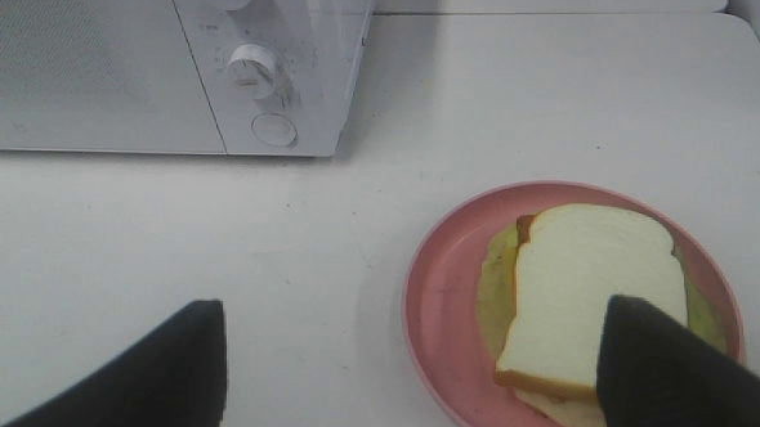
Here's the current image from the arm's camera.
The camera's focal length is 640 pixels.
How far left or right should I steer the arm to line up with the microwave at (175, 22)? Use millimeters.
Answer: Estimate: 157 mm left.
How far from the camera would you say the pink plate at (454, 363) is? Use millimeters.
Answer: 418 mm.
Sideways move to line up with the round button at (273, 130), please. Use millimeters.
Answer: Something like 103 mm left.
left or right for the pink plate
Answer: Pretty sure it's right.
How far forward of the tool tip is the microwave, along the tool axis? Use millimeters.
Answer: Something like 363 mm.
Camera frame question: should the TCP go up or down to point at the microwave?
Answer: I'd say up.
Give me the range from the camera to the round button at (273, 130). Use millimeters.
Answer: That's 518 mm.
